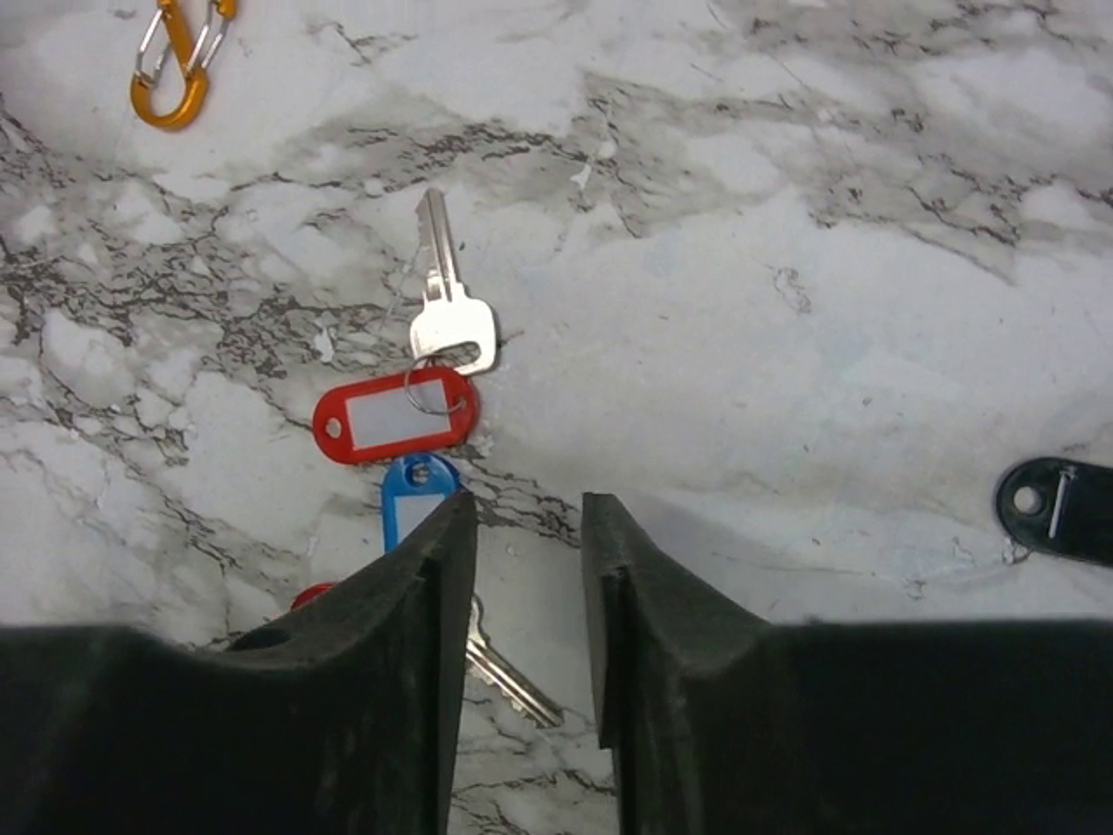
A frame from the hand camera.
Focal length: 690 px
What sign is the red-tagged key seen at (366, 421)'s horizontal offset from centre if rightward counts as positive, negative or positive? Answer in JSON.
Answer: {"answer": "negative"}
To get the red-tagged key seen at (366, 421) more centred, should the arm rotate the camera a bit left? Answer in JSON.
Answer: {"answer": "yes"}
